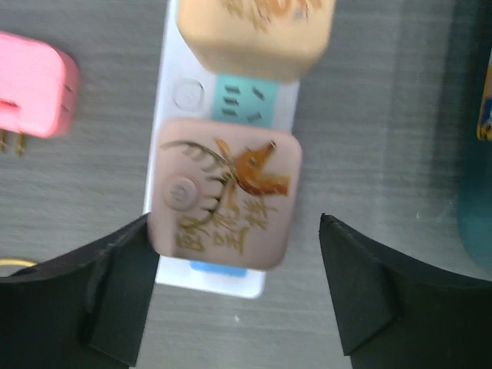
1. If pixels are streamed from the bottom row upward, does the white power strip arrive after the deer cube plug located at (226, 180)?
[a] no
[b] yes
[b] yes
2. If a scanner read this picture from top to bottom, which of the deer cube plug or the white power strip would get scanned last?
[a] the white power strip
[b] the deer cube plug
[b] the deer cube plug
